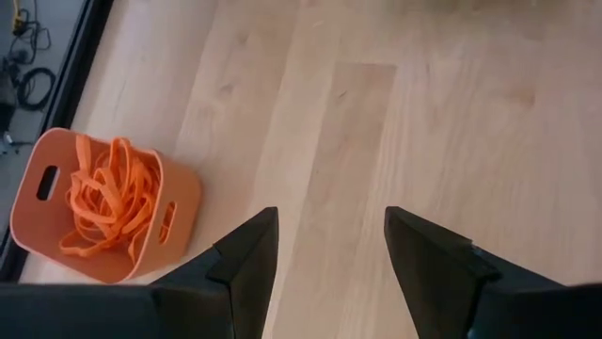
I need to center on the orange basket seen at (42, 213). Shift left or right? left
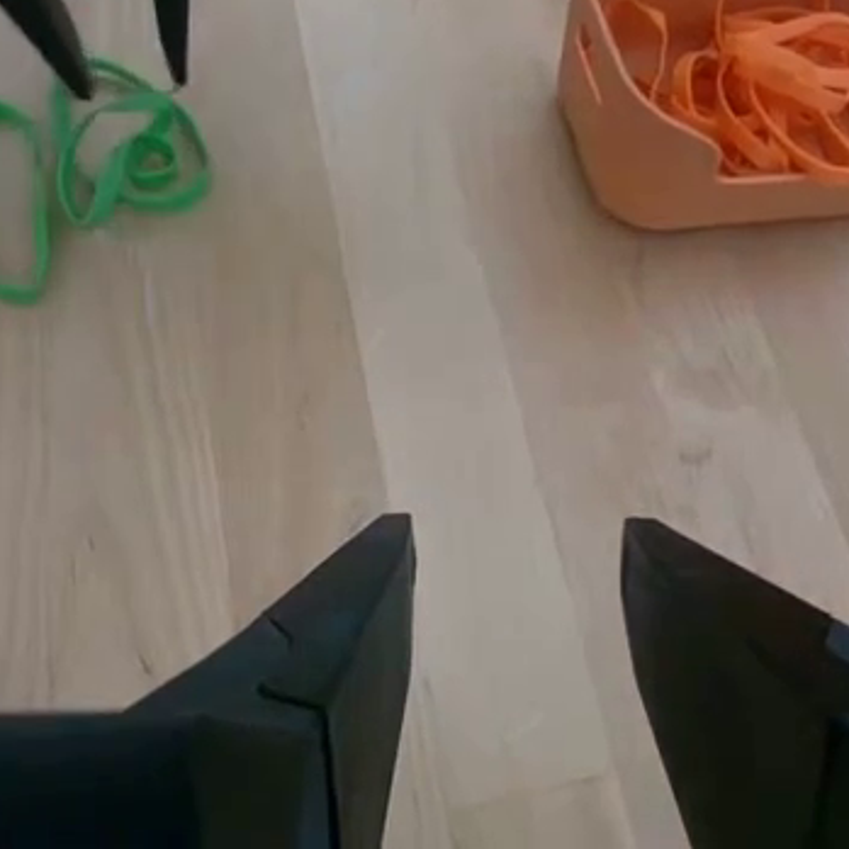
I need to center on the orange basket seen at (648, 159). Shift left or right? right
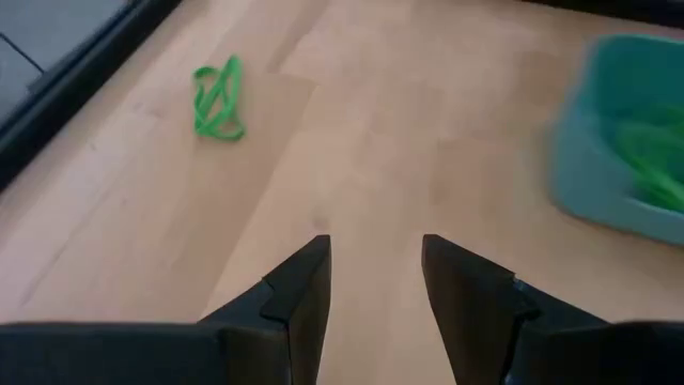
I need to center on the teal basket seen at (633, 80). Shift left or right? right
